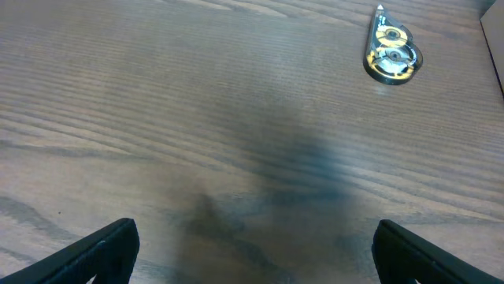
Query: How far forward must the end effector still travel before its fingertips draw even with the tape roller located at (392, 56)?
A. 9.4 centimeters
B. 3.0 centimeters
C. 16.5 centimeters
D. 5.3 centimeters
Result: C
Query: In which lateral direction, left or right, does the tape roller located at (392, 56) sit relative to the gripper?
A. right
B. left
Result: A
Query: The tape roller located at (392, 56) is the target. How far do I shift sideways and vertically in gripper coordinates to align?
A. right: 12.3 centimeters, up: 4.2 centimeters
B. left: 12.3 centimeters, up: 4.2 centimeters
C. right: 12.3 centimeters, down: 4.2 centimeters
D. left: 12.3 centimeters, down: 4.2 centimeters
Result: A
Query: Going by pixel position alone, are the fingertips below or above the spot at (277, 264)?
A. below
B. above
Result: B
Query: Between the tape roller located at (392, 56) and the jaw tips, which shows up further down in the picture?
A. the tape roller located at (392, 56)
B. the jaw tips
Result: B
